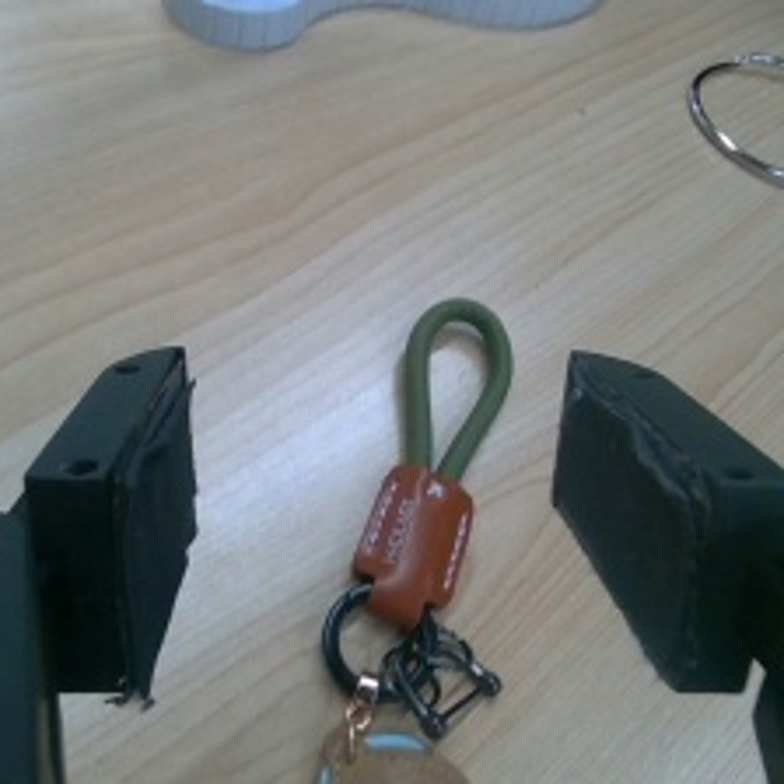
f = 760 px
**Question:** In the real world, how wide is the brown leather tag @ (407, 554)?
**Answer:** 1.0 inches

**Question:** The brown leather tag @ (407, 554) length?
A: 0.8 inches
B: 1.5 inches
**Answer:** B

